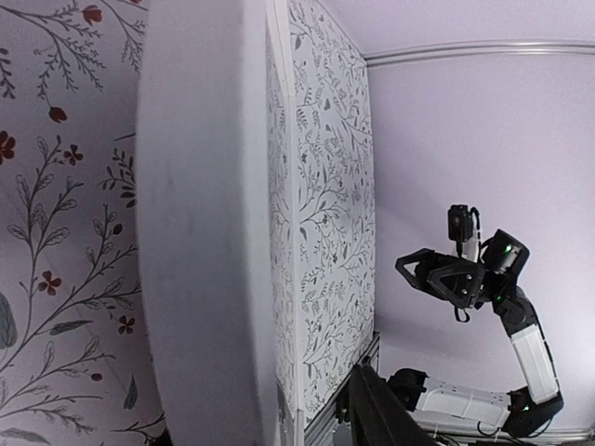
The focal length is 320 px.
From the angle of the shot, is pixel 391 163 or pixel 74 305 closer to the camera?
pixel 74 305

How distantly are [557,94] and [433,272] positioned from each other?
2.034 feet

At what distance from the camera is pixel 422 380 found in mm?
549

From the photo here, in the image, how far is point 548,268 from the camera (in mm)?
584

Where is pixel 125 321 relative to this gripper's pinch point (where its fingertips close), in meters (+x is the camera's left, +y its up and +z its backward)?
(0.114, -0.017, -0.090)

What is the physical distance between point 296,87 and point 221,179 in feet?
1.235

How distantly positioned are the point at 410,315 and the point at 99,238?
748 millimetres

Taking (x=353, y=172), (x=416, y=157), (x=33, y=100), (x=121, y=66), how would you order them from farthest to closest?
(x=416, y=157) → (x=353, y=172) → (x=121, y=66) → (x=33, y=100)

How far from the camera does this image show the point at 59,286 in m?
0.144

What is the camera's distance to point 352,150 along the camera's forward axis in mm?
595

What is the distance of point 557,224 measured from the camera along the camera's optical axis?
1.878 ft

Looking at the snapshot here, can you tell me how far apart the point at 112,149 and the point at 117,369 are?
5.73 inches

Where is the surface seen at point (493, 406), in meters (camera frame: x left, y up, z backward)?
(-0.381, -0.361, -0.453)

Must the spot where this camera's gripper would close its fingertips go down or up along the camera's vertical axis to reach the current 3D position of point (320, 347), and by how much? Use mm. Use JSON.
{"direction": "down", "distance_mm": 148}

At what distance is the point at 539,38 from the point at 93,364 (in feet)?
3.224

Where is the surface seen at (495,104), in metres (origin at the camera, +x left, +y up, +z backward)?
(-0.487, 0.278, -0.632)

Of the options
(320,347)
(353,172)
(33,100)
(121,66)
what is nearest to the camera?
(33,100)

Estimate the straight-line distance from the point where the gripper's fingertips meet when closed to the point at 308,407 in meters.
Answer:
0.407

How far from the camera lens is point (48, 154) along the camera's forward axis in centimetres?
13.9

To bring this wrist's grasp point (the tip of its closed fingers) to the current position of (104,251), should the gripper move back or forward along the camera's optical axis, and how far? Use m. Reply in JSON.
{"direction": "forward", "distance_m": 0.079}

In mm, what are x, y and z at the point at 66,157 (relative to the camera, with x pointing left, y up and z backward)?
(133, 36, -149)

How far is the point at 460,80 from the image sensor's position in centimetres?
66.8

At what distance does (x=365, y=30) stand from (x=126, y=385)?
2.417 feet

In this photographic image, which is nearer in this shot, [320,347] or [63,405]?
[63,405]

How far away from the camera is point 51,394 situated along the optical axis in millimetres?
128

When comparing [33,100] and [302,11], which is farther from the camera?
[302,11]

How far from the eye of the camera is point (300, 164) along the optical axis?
1.324 ft
